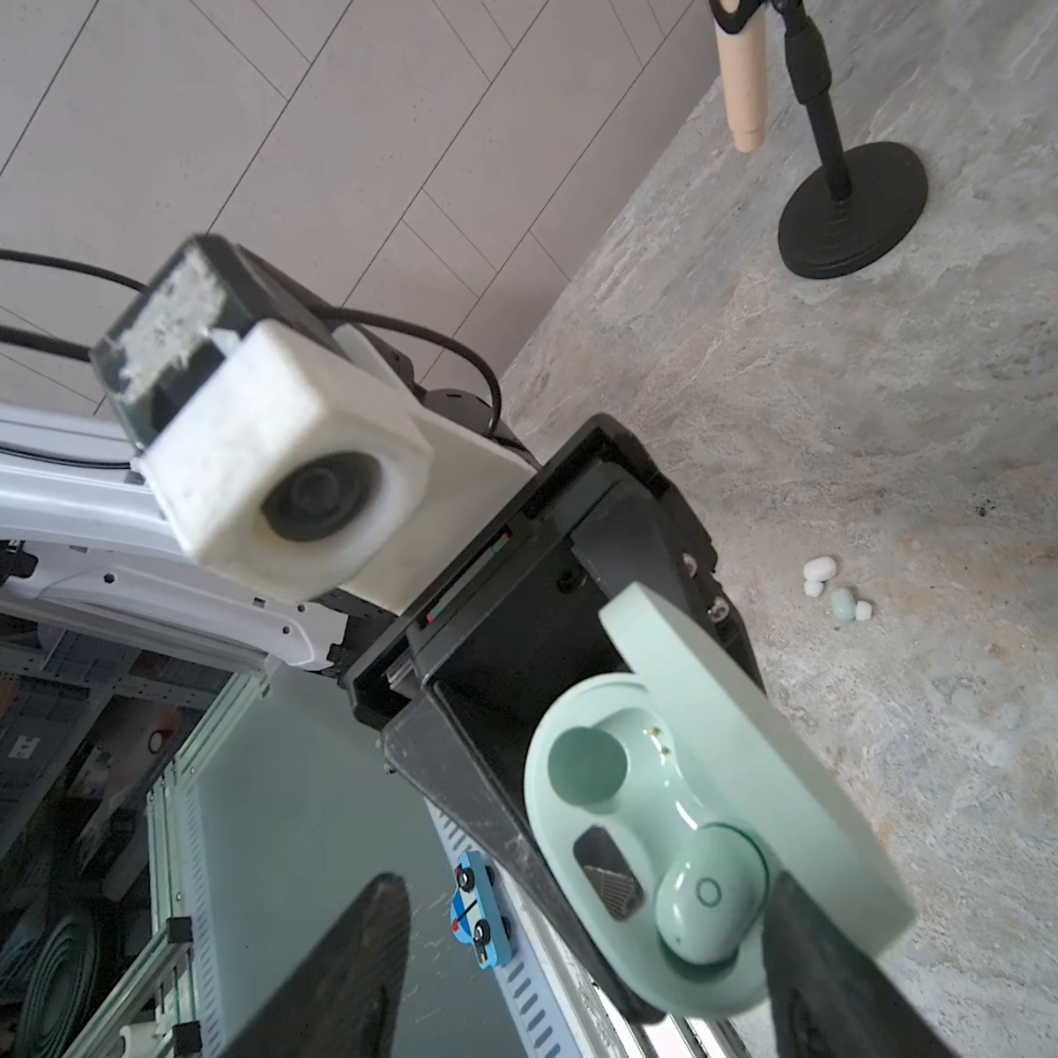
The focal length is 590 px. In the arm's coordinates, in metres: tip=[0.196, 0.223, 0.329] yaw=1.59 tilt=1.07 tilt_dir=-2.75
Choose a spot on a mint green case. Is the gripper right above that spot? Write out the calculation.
Mint green case: pixel (682, 825)
Spot straight below the gripper: (637, 901)
Error right in the image ≈ 0.010 m
Error up in the image ≈ 0.011 m
Image right, in the arm's axes = (cos(yaw), sin(yaw)) = (cos(1.59), sin(1.59)) = (-0.019, 1.000)
Image up, in the arm's axes = (-sin(yaw), cos(yaw)) = (-1.000, -0.019)
Move = error right × image right + error up × image up = 0.010 × (-0.019, 1.000) + 0.011 × (-1.000, -0.019) = (-0.011, 0.010) m
New position = tip + move = (0.196, 0.223) + (-0.011, 0.010) = (0.185, 0.233) m
Length of the move = √((-0.011)² + 0.010²) = 0.015 m
Lined up (within 0.02 m)? 0.015 < 0.02, so yes
